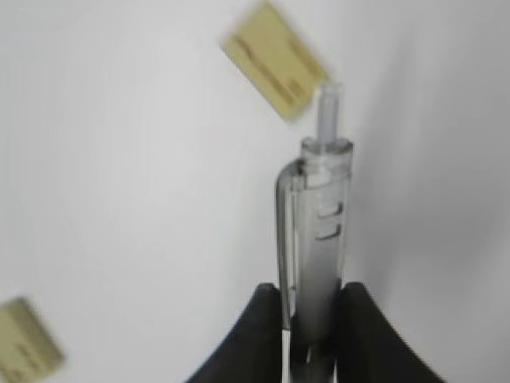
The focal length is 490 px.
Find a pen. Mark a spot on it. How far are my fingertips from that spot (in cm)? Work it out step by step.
Where the fingertips would meet: pixel (312, 322), depth ≈ 12.1 cm
Pen: pixel (317, 329), depth ≈ 10.9 cm
Ahead = object depth - fingertip depth = 10.9 - 12.1 = -1.2 cm
Right of the fingertips ≈ 0.1 cm
Down from the fingertips ≈ -0.1 cm
Distance = sqrt(ahead^2 + right^2 + down^2) = sqrt((-1.2)^2 + 0.1^2 + (-0.1)^2) = 1.2 cm
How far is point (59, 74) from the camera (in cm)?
16.9
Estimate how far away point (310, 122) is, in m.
0.18
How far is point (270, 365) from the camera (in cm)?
9.2
